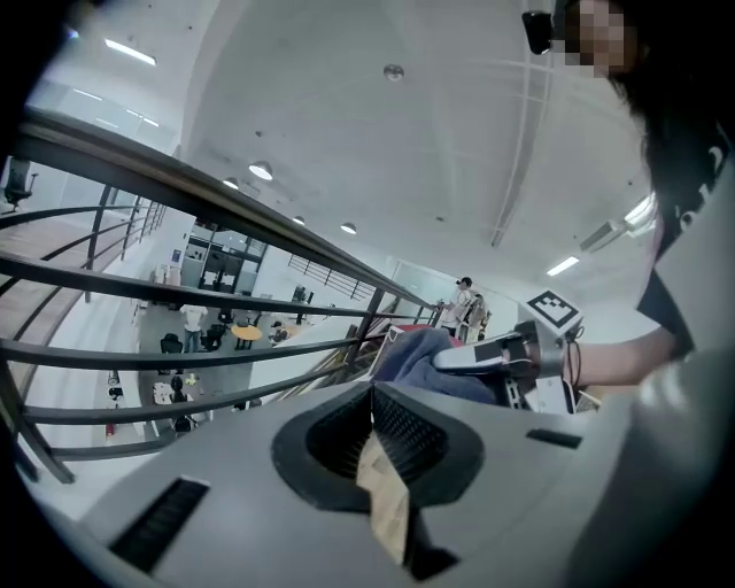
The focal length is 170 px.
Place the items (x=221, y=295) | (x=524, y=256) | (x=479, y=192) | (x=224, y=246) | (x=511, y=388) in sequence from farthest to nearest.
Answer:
(x=224, y=246) > (x=524, y=256) > (x=479, y=192) > (x=221, y=295) > (x=511, y=388)

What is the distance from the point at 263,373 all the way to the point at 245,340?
3774mm

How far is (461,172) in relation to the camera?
115.88 inches

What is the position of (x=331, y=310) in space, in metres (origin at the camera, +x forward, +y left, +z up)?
(0.774, 0.179, -0.078)

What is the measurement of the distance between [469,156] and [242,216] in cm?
384.1

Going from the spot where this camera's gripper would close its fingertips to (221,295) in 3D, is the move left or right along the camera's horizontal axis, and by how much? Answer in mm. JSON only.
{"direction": "left", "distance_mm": 395}

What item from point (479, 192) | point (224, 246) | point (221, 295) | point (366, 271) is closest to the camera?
point (221, 295)

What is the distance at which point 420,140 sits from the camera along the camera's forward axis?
2579mm

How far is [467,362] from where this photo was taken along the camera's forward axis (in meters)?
0.18

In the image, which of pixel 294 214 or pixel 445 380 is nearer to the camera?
pixel 445 380

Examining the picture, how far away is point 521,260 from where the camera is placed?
14.812ft

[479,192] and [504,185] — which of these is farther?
[479,192]

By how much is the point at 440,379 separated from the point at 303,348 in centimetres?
69.0

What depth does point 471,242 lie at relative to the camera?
17.218 feet

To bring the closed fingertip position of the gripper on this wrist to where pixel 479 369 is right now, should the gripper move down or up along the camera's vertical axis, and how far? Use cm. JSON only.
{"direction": "down", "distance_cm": 3.5}

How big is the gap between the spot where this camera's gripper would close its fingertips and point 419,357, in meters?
0.12

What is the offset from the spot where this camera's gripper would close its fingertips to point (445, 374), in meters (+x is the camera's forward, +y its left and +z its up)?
(0.078, -0.081, -0.045)

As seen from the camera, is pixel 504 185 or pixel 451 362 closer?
pixel 451 362

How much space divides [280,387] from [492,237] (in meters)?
6.07

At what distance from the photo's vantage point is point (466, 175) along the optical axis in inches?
115.28

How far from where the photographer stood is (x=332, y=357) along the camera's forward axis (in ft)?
12.94

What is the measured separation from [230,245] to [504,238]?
10.76 meters

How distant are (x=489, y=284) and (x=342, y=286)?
18.655 feet

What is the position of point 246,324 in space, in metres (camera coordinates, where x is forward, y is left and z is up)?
(5.431, 4.485, -1.116)

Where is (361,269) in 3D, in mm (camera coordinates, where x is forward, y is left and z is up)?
(823, 46, 117)

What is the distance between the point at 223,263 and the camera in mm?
6571

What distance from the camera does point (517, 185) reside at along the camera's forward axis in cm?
230.8
